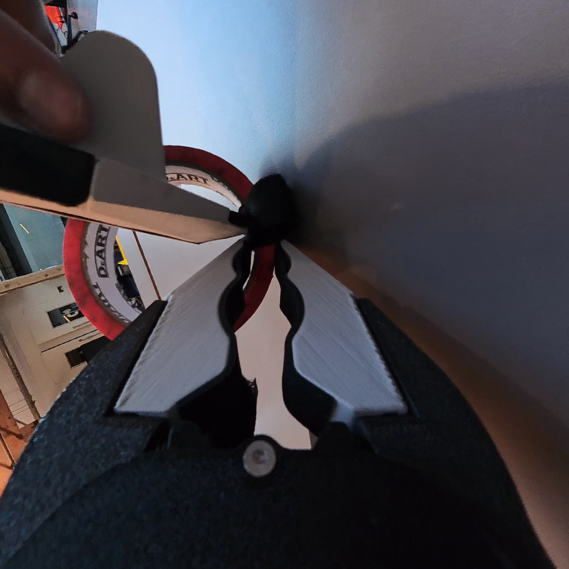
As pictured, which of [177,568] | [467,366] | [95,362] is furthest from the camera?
[467,366]

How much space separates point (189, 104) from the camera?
17.6 cm

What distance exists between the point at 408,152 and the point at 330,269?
59mm

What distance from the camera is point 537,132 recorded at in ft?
0.224

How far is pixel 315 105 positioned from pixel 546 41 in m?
0.065

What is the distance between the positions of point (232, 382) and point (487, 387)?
0.275 feet

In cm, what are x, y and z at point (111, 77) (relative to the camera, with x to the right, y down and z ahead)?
(-5.3, -6.3, 8.1)

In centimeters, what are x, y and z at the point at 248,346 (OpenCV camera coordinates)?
(-3.2, 5.0, 24.3)

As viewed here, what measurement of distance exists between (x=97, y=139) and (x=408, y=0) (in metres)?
0.094

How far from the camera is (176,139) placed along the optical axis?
211 mm

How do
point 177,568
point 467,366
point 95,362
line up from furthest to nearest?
point 467,366 → point 95,362 → point 177,568

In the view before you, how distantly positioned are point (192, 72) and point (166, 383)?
176 mm

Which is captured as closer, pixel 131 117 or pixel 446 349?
pixel 131 117

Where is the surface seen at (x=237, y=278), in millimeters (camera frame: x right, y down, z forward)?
(-17, -2, 102)

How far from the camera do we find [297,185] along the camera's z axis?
131 millimetres

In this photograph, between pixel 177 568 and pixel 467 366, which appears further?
pixel 467 366

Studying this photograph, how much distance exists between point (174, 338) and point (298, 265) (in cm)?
5.3

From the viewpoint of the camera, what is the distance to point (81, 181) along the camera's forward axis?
0.255 feet

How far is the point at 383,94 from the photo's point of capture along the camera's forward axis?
0.291ft

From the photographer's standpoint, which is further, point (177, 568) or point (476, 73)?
point (476, 73)

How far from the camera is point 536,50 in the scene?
63 mm

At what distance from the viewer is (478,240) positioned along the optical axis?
86 mm

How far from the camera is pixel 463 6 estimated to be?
0.068m
